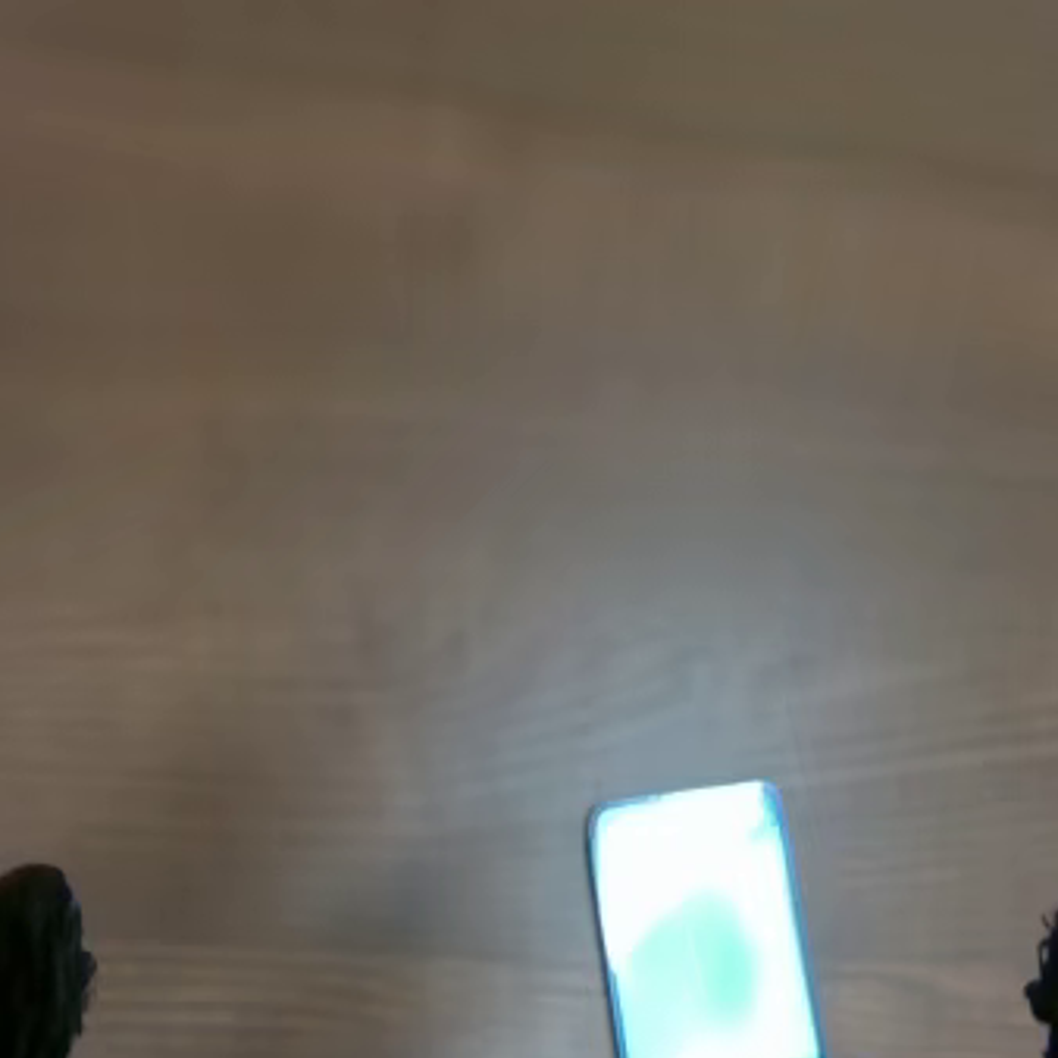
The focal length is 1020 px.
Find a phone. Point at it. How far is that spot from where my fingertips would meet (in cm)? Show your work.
Where the fingertips would meet: pixel (573, 924), depth ≈ 9.5 cm
Phone: pixel (690, 846), depth ≈ 39.2 cm
Ahead = object depth - fingertip depth = 39.2 - 9.5 = 29.7 cm
Right of the fingertips ≈ 4.2 cm
Down from the fingertips ≈ 7.5 cm
Distance = √(ahead² + right² + down²) = √(29.7² + 4.2² + 7.5²) = 30.9 cm
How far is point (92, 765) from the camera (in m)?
0.378
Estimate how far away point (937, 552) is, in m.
0.458
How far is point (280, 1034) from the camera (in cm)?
36.0
